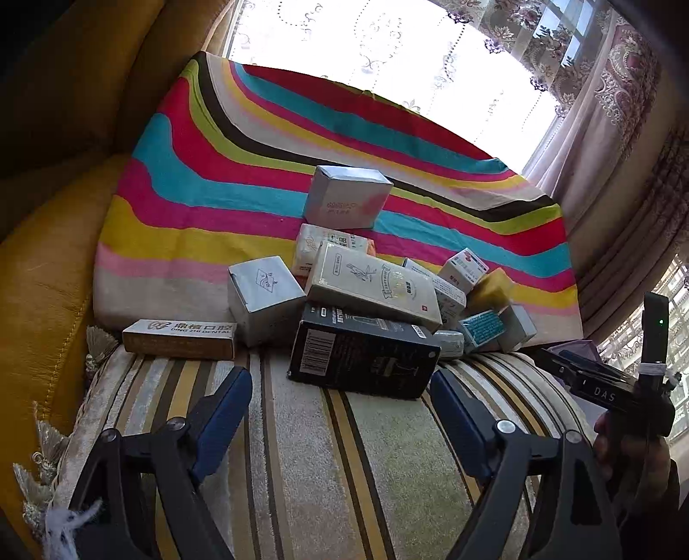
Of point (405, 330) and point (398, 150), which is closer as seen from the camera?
point (405, 330)

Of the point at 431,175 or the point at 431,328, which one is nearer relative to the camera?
the point at 431,328

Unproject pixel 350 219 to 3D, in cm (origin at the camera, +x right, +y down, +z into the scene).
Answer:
(1.2, -8.9, 29.4)

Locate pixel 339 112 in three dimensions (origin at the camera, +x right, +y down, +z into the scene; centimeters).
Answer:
(-0.2, -44.6, 52.5)

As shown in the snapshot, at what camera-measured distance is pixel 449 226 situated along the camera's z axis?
1.392ft

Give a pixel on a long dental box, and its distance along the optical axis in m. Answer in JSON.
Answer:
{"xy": [178, 338], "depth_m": 0.137}

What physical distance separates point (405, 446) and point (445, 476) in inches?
1.14

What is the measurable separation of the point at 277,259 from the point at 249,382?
9.4cm

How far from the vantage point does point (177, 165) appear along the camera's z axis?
24.3cm

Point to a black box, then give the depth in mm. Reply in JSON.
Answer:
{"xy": [366, 357], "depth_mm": 144}

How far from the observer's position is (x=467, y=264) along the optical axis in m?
0.275

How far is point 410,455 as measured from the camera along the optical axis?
11.8 centimetres

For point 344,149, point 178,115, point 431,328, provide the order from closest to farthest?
point 431,328 → point 178,115 → point 344,149

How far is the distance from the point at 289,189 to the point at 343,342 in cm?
25.8

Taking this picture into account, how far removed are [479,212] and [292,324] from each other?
23.49 inches

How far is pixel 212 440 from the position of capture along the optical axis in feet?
0.231

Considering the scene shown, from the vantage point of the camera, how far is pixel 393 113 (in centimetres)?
55.5

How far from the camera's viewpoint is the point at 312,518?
0.080 metres

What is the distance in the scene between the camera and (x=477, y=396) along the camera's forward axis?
16.8cm
